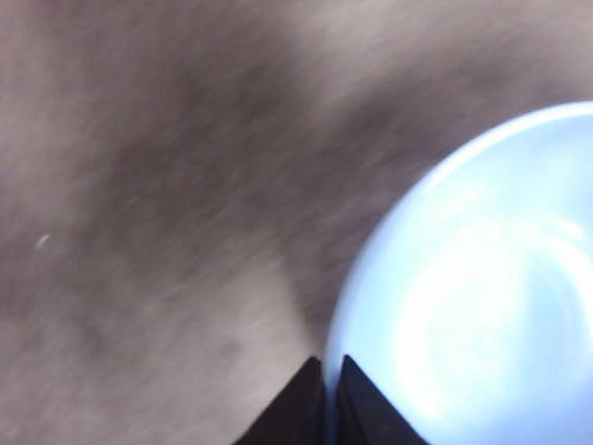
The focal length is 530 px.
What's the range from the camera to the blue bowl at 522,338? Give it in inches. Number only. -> 6.6
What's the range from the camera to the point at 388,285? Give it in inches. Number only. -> 6.0
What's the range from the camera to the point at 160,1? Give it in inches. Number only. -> 6.9
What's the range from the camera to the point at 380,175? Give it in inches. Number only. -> 7.3
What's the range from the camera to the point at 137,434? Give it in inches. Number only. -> 6.7
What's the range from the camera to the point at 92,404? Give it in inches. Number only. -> 6.6
